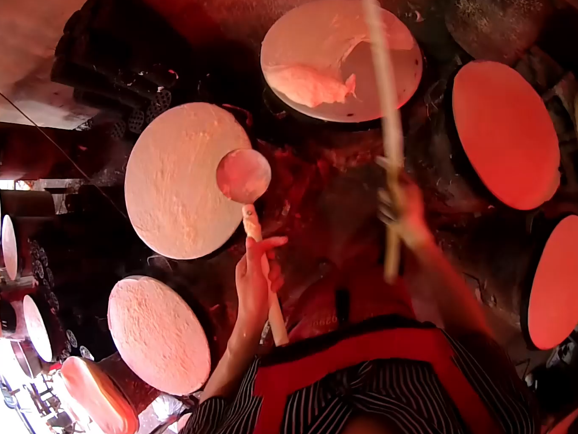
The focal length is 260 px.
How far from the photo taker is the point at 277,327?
1.152ft

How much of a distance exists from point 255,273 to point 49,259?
140.0cm

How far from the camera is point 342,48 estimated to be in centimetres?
49.9

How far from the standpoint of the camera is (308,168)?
107.0 centimetres

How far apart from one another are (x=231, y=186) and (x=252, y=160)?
61mm

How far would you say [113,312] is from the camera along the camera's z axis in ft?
2.10

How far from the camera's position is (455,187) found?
2.000 ft

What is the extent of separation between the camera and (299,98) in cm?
51.4

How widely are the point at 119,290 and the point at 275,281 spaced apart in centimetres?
54.5

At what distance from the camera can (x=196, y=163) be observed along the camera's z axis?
1.825 ft

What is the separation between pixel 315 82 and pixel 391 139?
198mm

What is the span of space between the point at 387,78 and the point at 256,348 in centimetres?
51.1

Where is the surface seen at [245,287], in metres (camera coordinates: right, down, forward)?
(-0.060, 0.097, 0.349)

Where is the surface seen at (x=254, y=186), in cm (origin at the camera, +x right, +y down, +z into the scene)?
(-6.2, -5.6, 46.8)

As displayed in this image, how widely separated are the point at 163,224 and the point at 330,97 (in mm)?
478

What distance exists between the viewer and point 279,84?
52.4cm

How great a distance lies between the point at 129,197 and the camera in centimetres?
60.5

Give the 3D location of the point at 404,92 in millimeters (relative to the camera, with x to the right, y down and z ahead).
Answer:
(253, -264, 475)
